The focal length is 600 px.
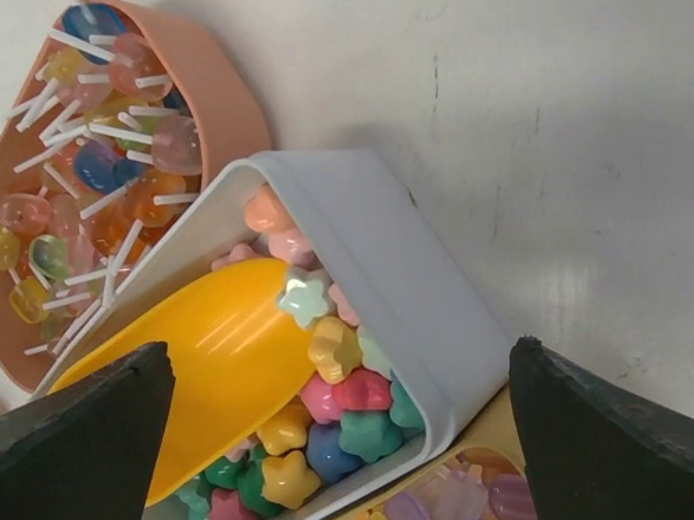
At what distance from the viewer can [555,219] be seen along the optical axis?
0.602ft

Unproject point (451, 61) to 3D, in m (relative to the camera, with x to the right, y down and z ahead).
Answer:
(0.033, -0.063, 0.194)

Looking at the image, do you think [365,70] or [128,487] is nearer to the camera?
[128,487]

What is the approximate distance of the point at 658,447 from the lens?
80 millimetres

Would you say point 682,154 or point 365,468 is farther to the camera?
point 365,468

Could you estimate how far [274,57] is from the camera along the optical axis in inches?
9.05

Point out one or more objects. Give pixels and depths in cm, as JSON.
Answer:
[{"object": "white tray", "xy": [407, 278], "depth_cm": 18.0}, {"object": "scoop", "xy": [199, 362], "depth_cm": 20.3}]

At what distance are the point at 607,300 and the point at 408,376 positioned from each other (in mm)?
68

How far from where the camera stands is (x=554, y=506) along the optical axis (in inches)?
4.56

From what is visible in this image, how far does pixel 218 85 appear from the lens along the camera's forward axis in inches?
8.40

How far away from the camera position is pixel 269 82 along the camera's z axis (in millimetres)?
233

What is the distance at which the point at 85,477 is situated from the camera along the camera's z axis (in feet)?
0.319

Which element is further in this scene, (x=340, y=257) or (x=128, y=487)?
(x=340, y=257)

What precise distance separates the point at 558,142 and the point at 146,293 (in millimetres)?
145

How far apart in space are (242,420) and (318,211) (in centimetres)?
8.1

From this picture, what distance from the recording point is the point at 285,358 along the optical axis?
20.1cm

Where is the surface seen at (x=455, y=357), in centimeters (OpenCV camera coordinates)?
(3.2, 2.8, 17.4)

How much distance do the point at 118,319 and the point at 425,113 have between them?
0.131m
